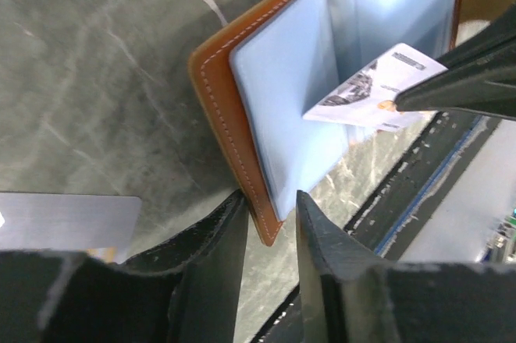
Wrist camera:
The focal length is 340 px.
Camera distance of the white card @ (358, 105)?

16.0 cm

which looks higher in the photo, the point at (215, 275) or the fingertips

the fingertips

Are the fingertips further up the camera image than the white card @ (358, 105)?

no

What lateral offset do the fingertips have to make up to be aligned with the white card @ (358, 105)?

right: 4.0 cm

